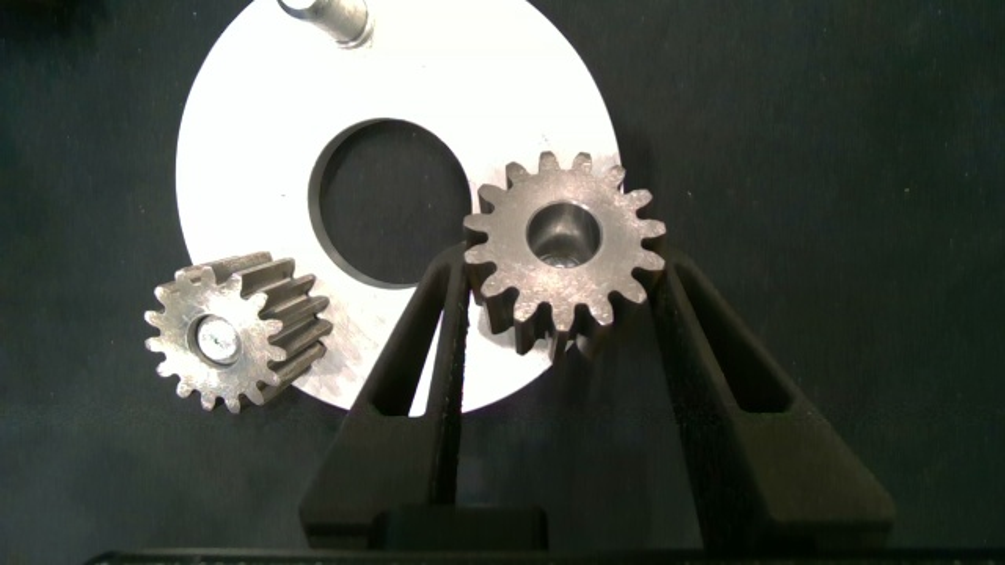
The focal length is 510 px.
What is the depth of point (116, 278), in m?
0.18
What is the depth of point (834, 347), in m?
0.15
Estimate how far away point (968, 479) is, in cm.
15.5
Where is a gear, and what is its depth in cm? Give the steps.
Location: (239, 324)
Edges: (223, 259), (254, 402)
Apparent span = sqrt((254 - 223)^2 + (402 - 259)^2) = 146 px
Physical span: about 4.0 cm
Depth = focal length * physical span / apparent span = 510 * 4.0 / 146 = 14.0 cm
